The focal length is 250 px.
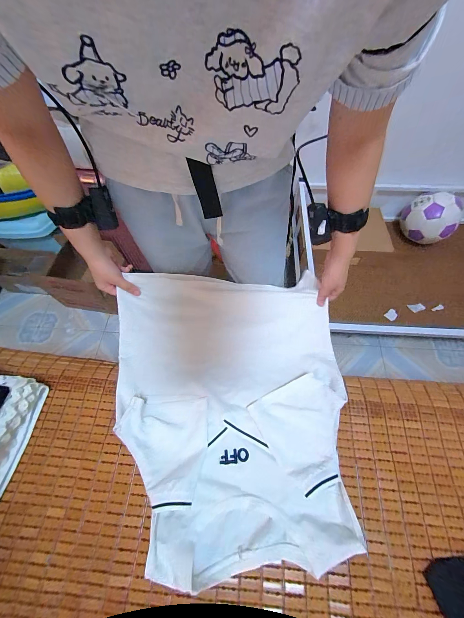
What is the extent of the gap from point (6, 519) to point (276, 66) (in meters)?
0.71

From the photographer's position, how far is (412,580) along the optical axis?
0.37 meters

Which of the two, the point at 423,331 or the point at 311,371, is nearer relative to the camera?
the point at 311,371

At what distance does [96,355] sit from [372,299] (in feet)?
4.10

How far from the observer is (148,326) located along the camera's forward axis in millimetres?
528

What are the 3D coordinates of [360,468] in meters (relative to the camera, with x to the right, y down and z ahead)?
(0.225, 0.280, 0.436)

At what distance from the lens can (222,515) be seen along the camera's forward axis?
1.307ft

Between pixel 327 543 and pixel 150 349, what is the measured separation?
1.428 feet

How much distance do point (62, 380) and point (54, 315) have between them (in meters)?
0.82

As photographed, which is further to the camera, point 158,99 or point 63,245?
point 63,245

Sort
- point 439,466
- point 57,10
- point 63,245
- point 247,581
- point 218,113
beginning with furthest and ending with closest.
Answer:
point 63,245 > point 439,466 > point 247,581 > point 218,113 > point 57,10

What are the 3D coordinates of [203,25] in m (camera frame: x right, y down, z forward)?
(-0.021, -0.211, 0.184)

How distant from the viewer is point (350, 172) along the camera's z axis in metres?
0.37

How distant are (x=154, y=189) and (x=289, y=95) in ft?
0.81

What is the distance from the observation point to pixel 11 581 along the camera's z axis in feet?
1.24

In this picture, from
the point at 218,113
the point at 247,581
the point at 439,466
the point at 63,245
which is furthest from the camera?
the point at 63,245

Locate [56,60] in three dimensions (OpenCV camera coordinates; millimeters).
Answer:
(-129, -183, 182)

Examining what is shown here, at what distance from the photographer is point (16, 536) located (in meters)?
0.40

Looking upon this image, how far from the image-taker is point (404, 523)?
0.40 m

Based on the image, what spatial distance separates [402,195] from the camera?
3.549 ft

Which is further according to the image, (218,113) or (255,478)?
(255,478)

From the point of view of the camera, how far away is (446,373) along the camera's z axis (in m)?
1.02

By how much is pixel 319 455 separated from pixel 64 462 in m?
0.45
